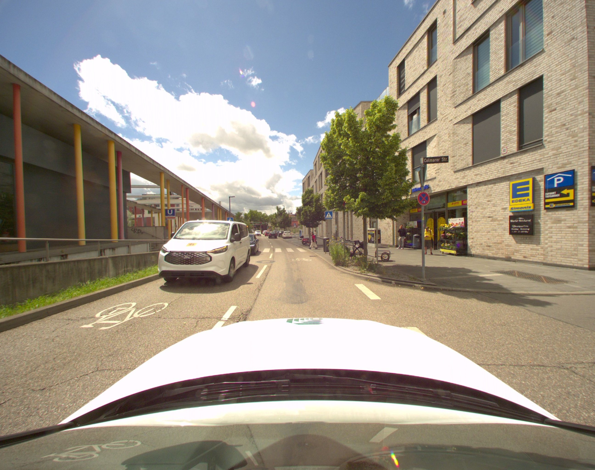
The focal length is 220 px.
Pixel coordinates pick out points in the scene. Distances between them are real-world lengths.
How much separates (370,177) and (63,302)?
28.3 ft

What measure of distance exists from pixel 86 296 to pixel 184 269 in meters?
1.90

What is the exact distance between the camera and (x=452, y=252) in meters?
12.0

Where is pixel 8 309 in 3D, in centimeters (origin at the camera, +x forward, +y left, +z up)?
(391, 515, -132)

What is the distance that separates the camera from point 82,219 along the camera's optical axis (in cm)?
1013

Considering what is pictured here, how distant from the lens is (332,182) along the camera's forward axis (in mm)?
9765

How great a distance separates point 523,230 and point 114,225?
1898 cm

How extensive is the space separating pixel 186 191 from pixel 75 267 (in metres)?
19.4

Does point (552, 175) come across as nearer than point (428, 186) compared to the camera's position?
Yes

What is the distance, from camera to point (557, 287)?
18.1ft

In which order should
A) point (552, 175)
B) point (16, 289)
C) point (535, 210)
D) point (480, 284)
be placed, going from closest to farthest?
point (16, 289) → point (480, 284) → point (552, 175) → point (535, 210)

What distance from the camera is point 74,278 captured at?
18.1 ft

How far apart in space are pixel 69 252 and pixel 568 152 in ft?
60.9

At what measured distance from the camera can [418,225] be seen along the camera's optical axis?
53.2ft

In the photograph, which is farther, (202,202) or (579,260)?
(202,202)

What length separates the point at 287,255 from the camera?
14.4 metres

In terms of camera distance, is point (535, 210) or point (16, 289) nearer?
point (16, 289)

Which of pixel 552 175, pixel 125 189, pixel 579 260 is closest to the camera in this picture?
pixel 579 260

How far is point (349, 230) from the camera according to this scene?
25.9m

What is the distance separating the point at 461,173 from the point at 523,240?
4271mm

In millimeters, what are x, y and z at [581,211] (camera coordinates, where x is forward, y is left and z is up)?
(7231, -9100, 695)

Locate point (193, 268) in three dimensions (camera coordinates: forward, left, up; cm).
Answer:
(606, 294, -93)

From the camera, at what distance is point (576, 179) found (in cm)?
732
